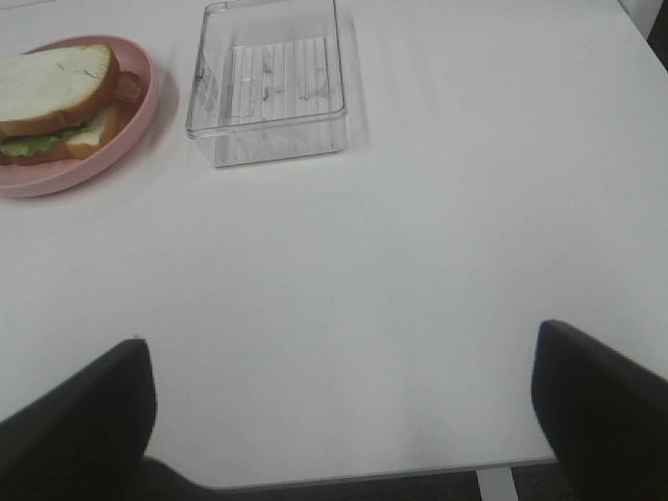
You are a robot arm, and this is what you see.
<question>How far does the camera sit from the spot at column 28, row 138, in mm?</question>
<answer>467 mm from the camera.</answer>
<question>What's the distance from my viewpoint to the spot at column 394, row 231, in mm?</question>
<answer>It's 397 mm away.</answer>
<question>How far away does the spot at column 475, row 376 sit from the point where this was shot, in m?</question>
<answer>The camera is 0.328 m from the spot at column 475, row 376.</answer>
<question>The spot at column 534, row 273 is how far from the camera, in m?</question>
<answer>0.362 m.</answer>
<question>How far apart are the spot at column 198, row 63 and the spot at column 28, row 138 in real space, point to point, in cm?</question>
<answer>I'd say 16.6 cm.</answer>
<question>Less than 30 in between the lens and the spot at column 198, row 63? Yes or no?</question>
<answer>yes</answer>
